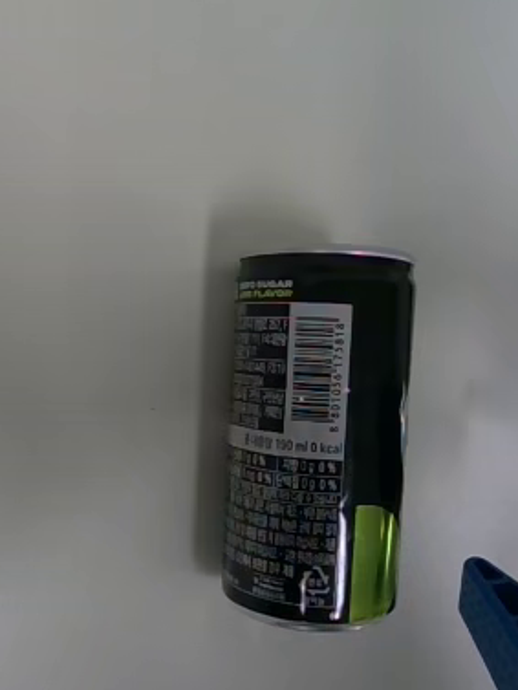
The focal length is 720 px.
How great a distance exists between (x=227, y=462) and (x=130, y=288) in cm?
6.5

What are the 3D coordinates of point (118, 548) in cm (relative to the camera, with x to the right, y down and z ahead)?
(-4.2, 6.0, 20.8)

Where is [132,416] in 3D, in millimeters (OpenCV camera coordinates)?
(-38, 21, 212)

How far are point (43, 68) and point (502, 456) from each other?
0.816ft

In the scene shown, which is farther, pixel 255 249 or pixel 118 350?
pixel 255 249

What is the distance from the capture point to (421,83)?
290 millimetres

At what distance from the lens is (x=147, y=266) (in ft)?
0.703

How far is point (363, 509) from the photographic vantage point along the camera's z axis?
0.197m

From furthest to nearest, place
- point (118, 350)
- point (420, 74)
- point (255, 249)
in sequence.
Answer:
point (420, 74) > point (255, 249) > point (118, 350)

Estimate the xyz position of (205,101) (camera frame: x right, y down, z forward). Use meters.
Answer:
(-0.017, -0.076, 0.227)

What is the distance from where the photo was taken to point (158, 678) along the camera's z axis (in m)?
0.216

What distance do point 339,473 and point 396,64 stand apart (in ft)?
0.547

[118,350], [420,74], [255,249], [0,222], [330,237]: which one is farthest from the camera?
[420,74]

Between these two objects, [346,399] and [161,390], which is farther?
[161,390]

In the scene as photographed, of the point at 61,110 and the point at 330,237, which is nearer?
the point at 61,110

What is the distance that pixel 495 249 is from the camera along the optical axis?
0.323m

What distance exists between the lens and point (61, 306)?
0.648 feet

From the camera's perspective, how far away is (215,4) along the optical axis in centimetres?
22.8

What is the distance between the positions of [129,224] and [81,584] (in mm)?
106

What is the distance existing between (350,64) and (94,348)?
0.468ft

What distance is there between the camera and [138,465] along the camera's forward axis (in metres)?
0.213

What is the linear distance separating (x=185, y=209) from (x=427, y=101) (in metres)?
0.125

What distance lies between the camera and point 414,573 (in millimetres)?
291
